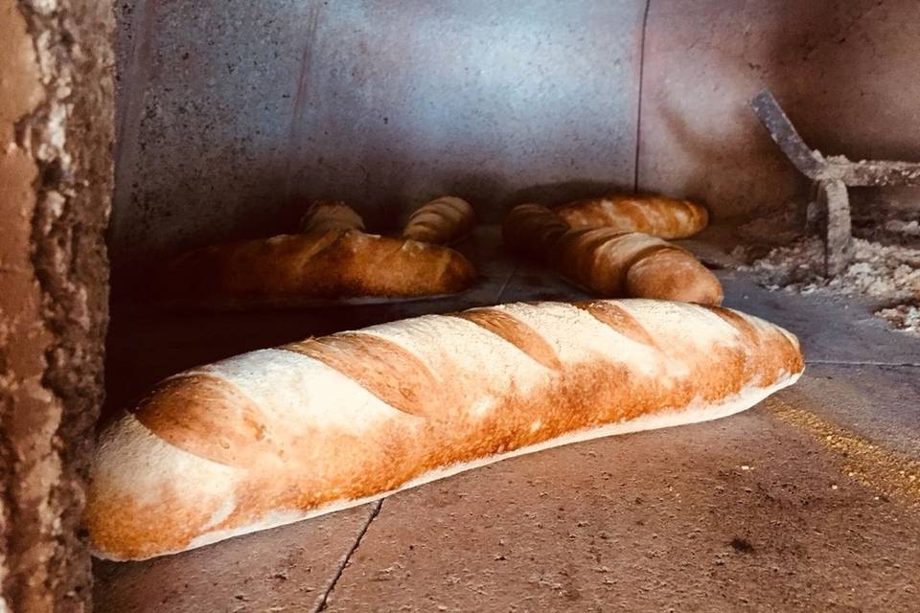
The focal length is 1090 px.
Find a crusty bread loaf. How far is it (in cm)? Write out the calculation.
Pixel: (411, 410)
Opposite edges: (90, 487), (794, 338)
Apparent size = √((794 − 90)² + (487 − 338)²) = 720 px
Physical size ≈ 41.0 cm
Depth = focal length × physical size ÷ apparent size = 1090 × 41.0 ÷ 720 = 62.1 cm
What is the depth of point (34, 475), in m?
0.456
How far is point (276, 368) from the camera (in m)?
0.607
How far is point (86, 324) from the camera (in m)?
0.468
